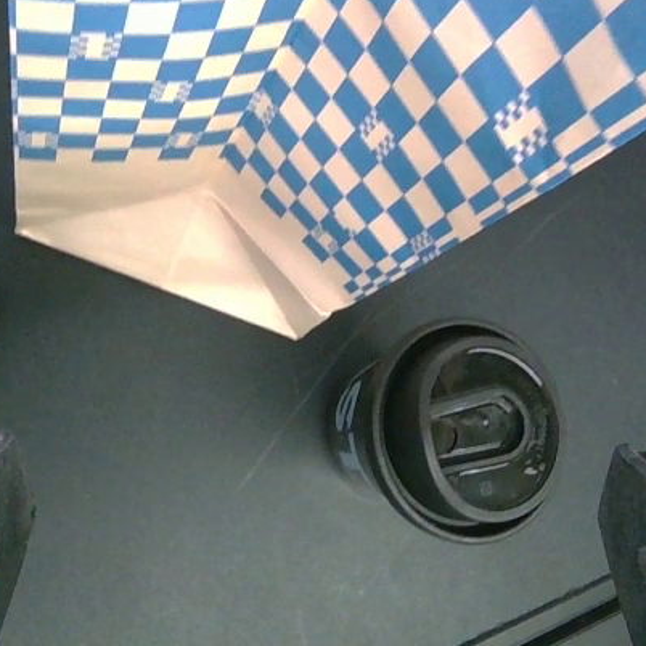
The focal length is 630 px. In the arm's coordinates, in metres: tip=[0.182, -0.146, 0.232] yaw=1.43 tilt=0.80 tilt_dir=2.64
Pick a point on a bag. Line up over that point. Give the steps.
Bag: pixel (291, 82)
Spot straight below the gripper: (160, 458)
Gap right in the picture: about 0.014 m
Gap up in the picture: about 0.111 m
Picture right, in the arm's axes = (cos(yaw), sin(yaw)) = (cos(1.43), sin(1.43)) = (0.140, 0.990)
Picture up, in the arm's axes = (-sin(yaw), cos(yaw)) = (-0.990, 0.140)
Move = gap right * picture right + gap up * picture up = 0.014 * (0.140, 0.990) + 0.111 * (-0.990, 0.140) = (-0.108, 0.029) m
Target = tip + move = (0.182, -0.146) + (-0.108, 0.029) = (0.074, -0.117) m
Distance to move = sqrt((-0.108)^2 + 0.029^2) = 0.112 m
Lined up already (within 0.02 m)? 0.112 >= 0.02, so no
